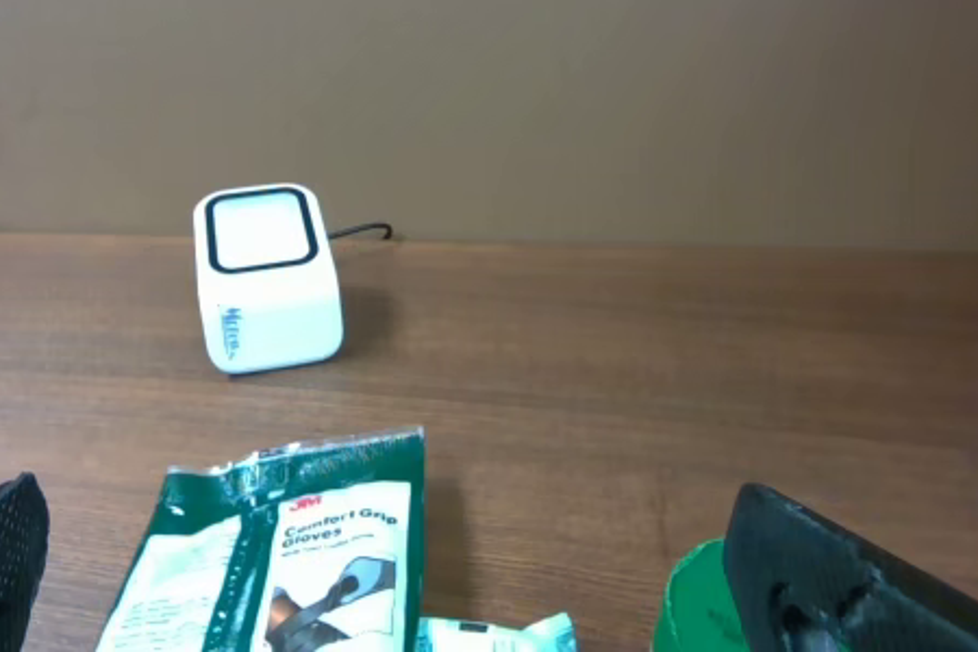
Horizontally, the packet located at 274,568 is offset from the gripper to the left.
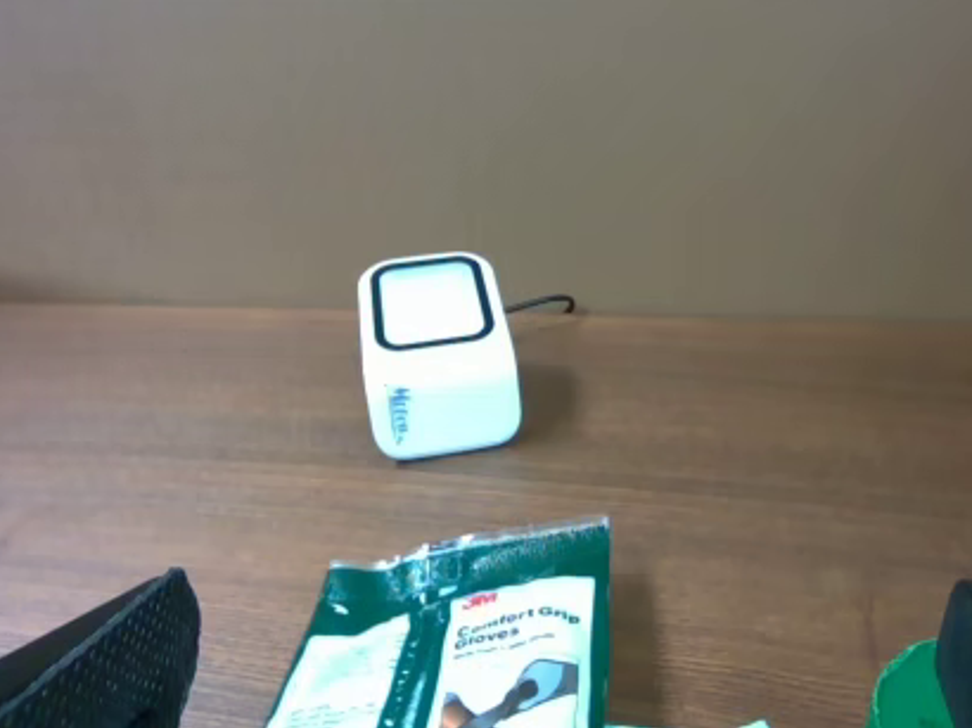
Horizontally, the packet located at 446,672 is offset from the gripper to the left.
